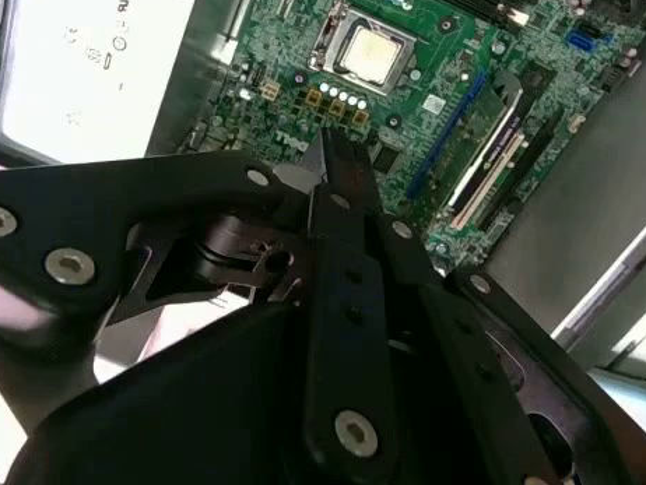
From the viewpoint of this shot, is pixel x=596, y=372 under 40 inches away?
Yes

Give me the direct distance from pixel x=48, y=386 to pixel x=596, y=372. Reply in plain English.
Measured in 3D, the distance from pixel x=48, y=386 to pixel x=596, y=372 is 20.7 inches.

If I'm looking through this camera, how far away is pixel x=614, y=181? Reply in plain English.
The camera is separated from pixel x=614, y=181 by 12.7 inches.

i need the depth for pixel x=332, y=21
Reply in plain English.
Pixel x=332, y=21 has a depth from the camera of 14.3 inches.

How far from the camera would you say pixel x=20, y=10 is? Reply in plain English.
Seen from the camera, pixel x=20, y=10 lies at a depth of 9.3 inches.

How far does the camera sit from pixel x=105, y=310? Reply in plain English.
Pixel x=105, y=310 appears at a camera distance of 2.8 inches.

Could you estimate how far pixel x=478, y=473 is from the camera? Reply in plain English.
Pixel x=478, y=473 is at a depth of 2.9 inches.

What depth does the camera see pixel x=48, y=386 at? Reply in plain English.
The camera sees pixel x=48, y=386 at a depth of 2.8 inches.

